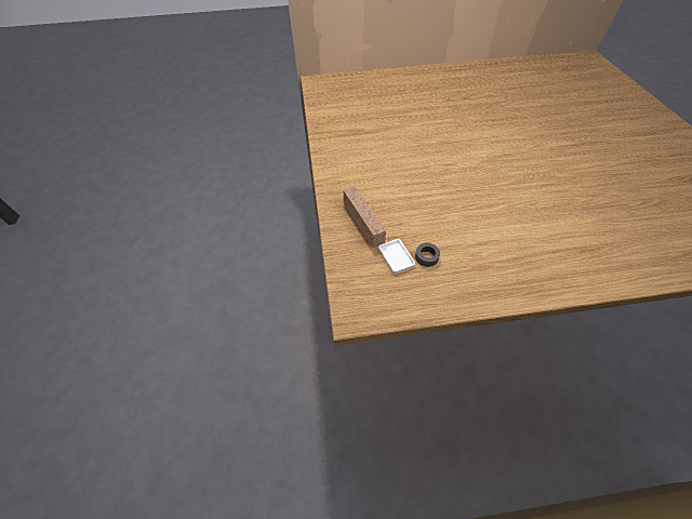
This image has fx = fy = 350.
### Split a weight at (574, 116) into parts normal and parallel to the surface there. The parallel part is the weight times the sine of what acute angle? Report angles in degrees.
Approx. 0°.

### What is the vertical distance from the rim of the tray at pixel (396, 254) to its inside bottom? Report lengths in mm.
Approx. 8 mm.

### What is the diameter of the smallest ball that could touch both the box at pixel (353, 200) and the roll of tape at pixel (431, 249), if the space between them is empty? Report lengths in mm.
Approx. 73 mm.

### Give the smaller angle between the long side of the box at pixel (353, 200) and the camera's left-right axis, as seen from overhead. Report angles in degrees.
Approx. 65°.

